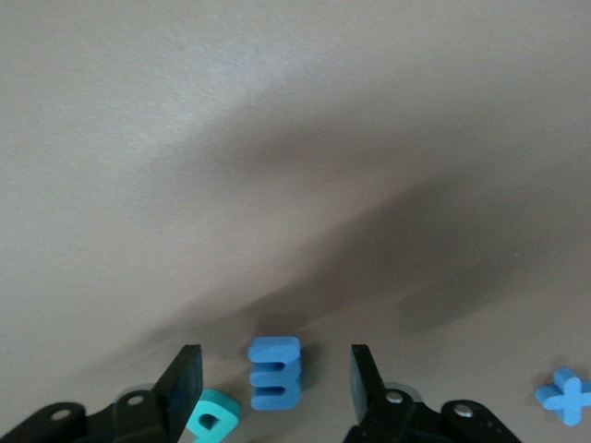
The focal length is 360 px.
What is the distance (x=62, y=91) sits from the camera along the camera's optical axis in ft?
0.461

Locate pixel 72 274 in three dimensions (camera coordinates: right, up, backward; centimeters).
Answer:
(-10.2, -2.2, -16.0)

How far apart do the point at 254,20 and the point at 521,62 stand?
0.108 metres

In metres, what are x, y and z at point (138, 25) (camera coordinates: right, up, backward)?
(-0.061, 0.076, -0.135)

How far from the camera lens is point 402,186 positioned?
0.155 metres

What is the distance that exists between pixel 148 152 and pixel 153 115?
15mm

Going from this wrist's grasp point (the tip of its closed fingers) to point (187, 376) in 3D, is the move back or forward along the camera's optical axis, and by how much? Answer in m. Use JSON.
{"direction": "back", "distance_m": 0.025}

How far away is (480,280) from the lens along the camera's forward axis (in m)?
0.168

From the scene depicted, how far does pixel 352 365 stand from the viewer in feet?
0.490

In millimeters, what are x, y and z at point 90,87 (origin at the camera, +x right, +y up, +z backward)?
(-82, 55, -140)

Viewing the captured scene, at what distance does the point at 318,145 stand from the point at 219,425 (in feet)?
0.472

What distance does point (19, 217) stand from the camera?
0.153 metres

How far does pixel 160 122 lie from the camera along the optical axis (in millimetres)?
145

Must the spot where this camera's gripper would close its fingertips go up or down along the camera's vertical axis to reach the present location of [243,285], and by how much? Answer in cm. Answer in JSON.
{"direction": "up", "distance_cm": 3.5}

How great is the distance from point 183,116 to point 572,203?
6.85 inches

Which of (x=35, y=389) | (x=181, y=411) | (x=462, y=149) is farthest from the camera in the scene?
(x=35, y=389)

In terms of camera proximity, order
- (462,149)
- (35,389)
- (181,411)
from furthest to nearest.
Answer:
1. (35,389)
2. (462,149)
3. (181,411)

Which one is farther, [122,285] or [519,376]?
[519,376]

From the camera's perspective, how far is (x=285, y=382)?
0.558 ft

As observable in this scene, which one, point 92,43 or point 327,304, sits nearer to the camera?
point 92,43

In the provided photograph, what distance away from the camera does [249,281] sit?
0.164 metres

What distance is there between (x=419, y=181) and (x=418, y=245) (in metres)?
0.030

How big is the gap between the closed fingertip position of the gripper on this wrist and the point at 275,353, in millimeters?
4

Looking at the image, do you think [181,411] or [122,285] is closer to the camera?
[181,411]

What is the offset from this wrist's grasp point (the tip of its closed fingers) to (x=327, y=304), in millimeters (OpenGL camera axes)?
(24, 25, -5)

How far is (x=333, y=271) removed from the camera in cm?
16.5

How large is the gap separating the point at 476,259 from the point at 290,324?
0.093 metres
